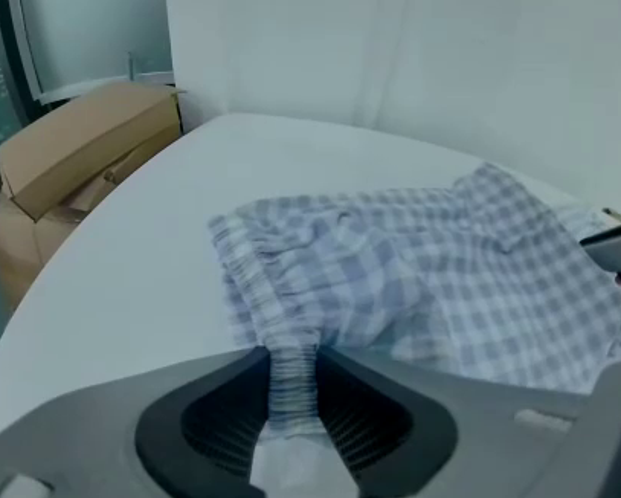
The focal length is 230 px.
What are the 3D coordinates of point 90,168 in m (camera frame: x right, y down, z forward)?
(-0.280, -0.100, 0.212)

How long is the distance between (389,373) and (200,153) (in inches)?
12.16

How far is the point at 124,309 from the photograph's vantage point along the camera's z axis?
12.8 centimetres

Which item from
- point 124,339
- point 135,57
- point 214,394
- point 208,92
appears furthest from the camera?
point 135,57

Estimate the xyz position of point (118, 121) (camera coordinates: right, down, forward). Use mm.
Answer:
(-256, -169, 223)

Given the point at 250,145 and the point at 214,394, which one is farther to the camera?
the point at 250,145

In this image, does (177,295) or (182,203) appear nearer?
(177,295)

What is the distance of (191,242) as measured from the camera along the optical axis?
0.17 metres

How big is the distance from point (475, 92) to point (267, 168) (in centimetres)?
43.7

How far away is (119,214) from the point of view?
183 mm

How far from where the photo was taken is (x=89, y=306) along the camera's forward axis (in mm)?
123

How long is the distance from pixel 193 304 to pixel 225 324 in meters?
0.03

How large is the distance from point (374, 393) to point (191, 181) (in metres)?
0.25

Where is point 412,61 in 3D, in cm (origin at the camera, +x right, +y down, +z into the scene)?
(18.6, -32.6, 31.9)

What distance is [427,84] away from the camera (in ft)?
1.14

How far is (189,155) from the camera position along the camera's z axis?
0.867 feet

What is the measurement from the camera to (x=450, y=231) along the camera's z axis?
18.9 centimetres

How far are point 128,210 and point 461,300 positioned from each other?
30.4cm

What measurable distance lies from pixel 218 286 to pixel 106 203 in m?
0.18

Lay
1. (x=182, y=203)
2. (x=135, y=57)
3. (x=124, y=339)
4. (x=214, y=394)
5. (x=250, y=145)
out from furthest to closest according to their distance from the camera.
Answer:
(x=135, y=57) → (x=250, y=145) → (x=182, y=203) → (x=124, y=339) → (x=214, y=394)

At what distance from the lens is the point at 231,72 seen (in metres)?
0.32

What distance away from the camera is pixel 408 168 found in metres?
0.29
